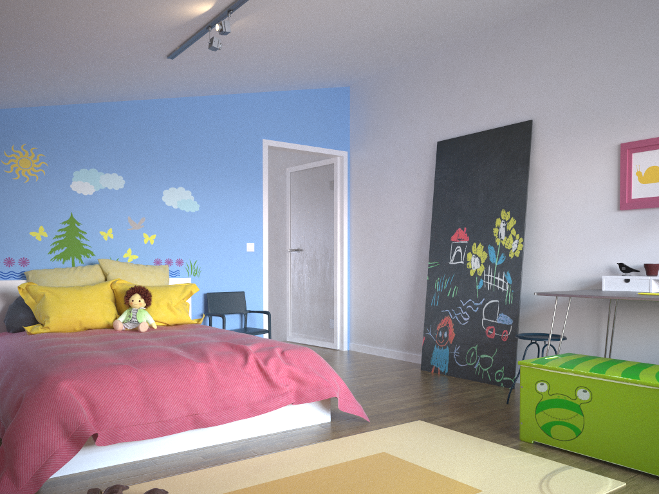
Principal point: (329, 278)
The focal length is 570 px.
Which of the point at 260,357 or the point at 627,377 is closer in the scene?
the point at 627,377

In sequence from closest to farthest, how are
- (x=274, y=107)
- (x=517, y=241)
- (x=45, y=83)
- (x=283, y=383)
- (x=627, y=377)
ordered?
(x=627, y=377)
(x=283, y=383)
(x=45, y=83)
(x=517, y=241)
(x=274, y=107)

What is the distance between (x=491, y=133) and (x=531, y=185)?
0.57 m

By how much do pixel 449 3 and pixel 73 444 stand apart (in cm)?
331

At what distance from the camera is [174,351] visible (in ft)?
9.93

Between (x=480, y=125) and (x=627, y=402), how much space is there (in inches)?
112

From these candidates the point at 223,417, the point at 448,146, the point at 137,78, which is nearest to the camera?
the point at 223,417

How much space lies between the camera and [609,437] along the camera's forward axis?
2.59m

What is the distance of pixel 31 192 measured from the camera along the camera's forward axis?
14.1 ft

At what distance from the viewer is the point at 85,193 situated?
178 inches

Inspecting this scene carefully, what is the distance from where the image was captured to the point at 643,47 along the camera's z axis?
3.66 m

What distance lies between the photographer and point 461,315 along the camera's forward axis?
15.3 feet

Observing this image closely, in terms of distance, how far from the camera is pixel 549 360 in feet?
9.80

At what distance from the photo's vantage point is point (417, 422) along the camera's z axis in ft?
10.9

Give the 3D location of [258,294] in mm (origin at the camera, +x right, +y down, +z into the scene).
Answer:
(-684, 159, 5478)

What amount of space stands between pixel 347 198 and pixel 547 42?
2518 millimetres

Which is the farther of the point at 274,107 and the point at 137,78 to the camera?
the point at 274,107

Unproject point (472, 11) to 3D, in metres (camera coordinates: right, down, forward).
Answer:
(0.99, -1.85, 3.93)

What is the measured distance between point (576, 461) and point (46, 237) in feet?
12.9

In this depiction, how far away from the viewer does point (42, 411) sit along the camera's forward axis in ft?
7.92

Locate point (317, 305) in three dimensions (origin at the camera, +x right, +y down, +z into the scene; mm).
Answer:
(-134, 309, 6397)

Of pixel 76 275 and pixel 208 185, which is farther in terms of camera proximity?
pixel 208 185

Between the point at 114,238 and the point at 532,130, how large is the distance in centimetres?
341
